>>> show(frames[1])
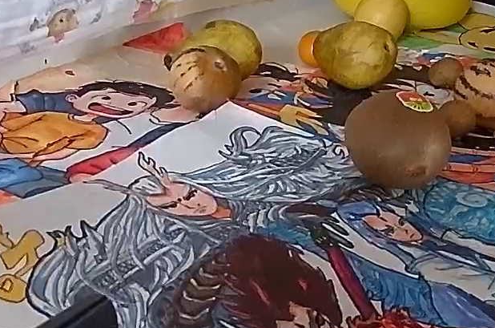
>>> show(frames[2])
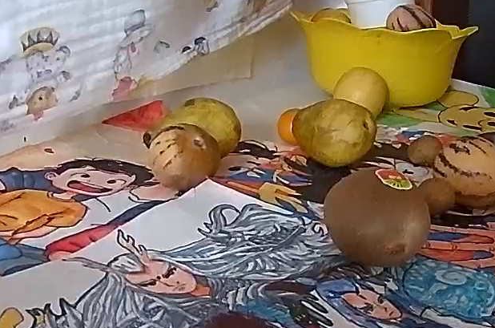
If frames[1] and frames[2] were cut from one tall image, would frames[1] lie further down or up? Down
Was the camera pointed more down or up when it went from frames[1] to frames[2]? Up
